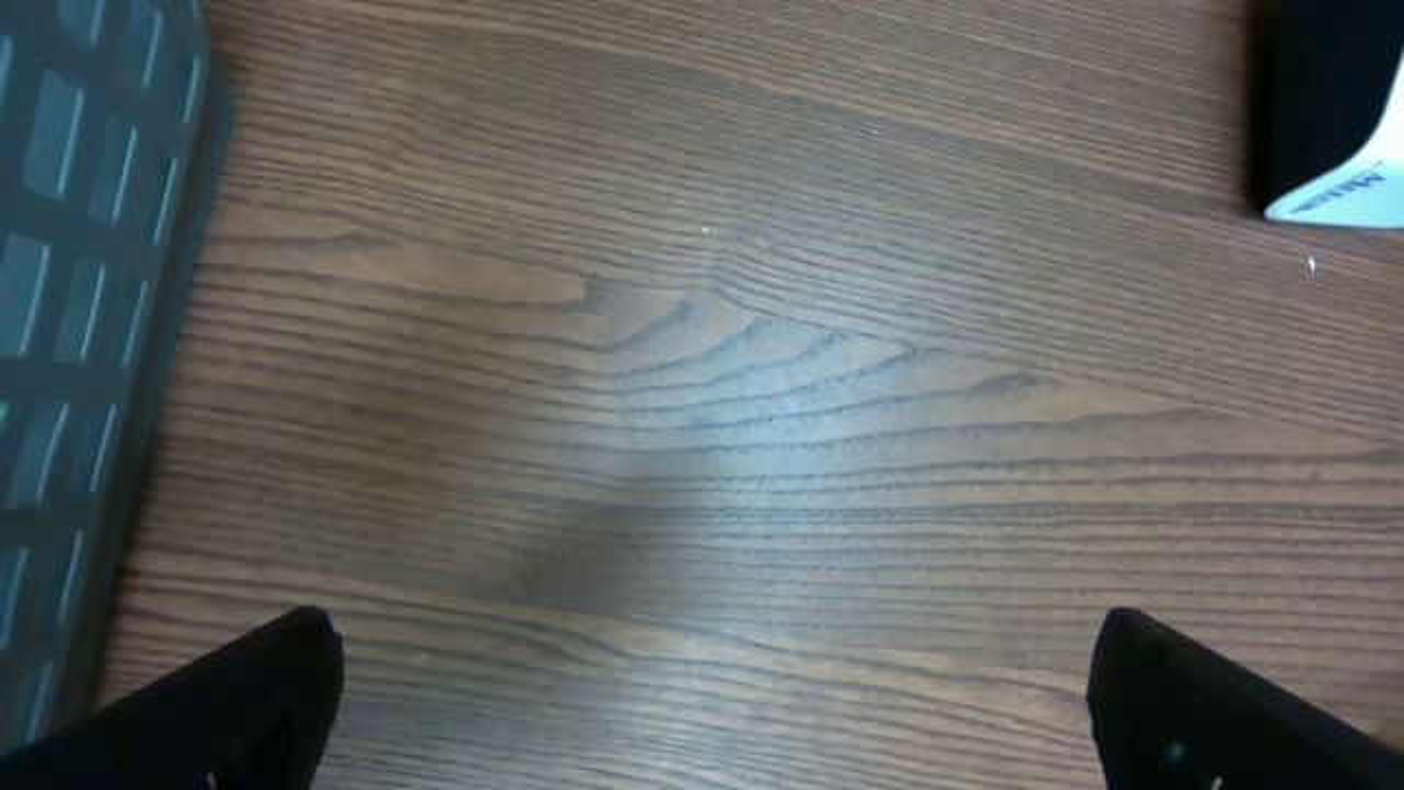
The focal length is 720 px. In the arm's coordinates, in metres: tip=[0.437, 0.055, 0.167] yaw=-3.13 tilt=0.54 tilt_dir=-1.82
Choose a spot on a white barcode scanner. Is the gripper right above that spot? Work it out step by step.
White barcode scanner: pixel (1339, 58)
Where the gripper would land: (631, 517)
Gap right in the picture ≈ 0.267 m
Gap up in the picture ≈ 0.178 m
Picture right, in the arm's axes = (cos(yaw), sin(yaw)) = (cos(-3.13), sin(-3.13)) = (-1.000, -0.012)
Picture up, in the arm's axes = (-sin(yaw), cos(yaw)) = (0.012, -1.000)
Move = gap right × picture right + gap up × picture up = 0.267 × (-1.000, -0.012) + 0.178 × (0.012, -1.000) = (-0.265, -0.181) m
New position = tip + move = (0.437, 0.055) + (-0.265, -0.181) = (0.172, -0.126) m
Length of the move = √((-0.265)² + (-0.181)²) = 0.321 m
Lined up (within 0.02 m)? 0.321 ≥ 0.02, so no
